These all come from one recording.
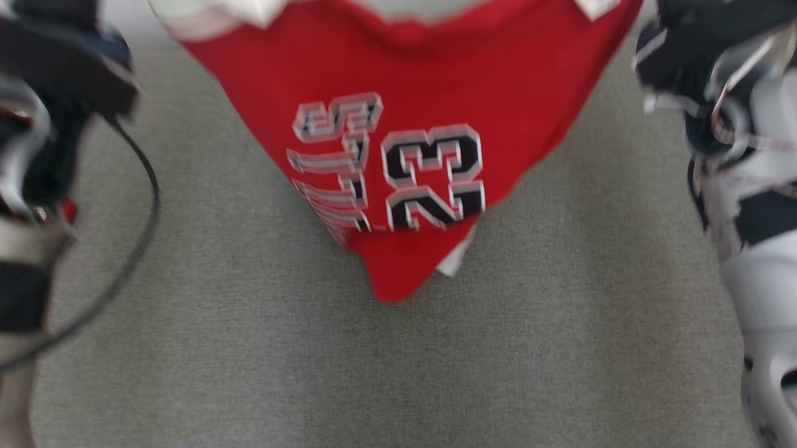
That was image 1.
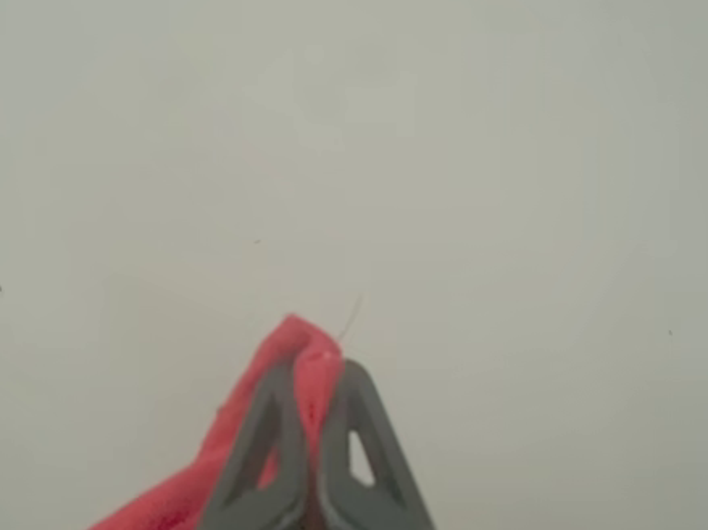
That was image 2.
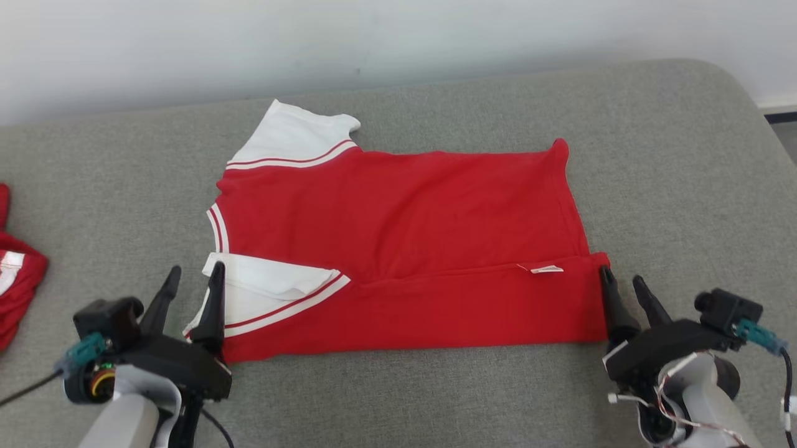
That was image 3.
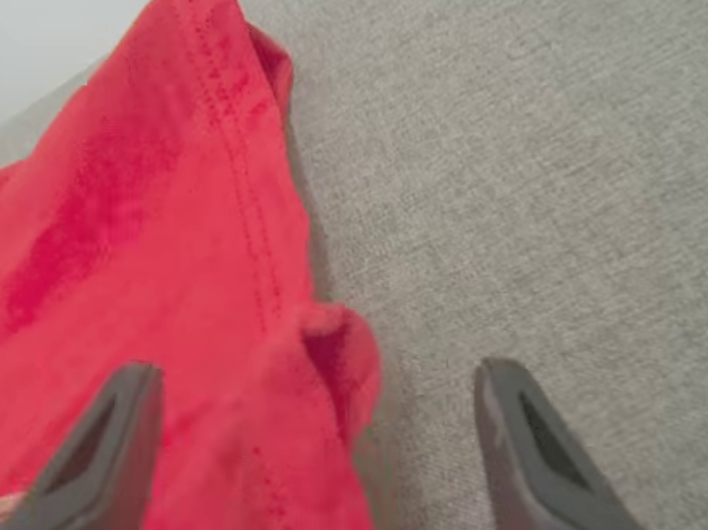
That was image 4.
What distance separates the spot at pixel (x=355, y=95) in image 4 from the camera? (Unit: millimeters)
Seen from the camera, the spot at pixel (x=355, y=95) in image 4 lies at a depth of 229 mm.

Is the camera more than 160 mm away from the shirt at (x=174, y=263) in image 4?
Yes.

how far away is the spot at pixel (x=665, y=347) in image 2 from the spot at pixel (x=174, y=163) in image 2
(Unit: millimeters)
The spot at pixel (x=174, y=163) in image 2 and the spot at pixel (x=665, y=347) in image 2 sit about 267 mm from each other.

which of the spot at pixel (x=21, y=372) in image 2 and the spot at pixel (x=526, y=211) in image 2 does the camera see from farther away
Comparing the spot at pixel (x=21, y=372) in image 2 with the spot at pixel (x=526, y=211) in image 2, the object at greater depth is the spot at pixel (x=21, y=372) in image 2.

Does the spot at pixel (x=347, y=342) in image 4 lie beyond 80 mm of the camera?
Yes.

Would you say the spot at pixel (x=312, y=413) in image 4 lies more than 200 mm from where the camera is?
No.

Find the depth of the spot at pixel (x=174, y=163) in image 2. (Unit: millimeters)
Looking through the camera, the spot at pixel (x=174, y=163) in image 2 is about 424 mm away.

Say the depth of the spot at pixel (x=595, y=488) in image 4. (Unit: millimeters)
Seen from the camera, the spot at pixel (x=595, y=488) in image 4 lies at a depth of 83 mm.

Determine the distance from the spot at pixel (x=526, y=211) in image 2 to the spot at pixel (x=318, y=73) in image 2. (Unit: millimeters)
The distance separating the spot at pixel (x=526, y=211) in image 2 and the spot at pixel (x=318, y=73) in image 2 is roughly 120 mm.

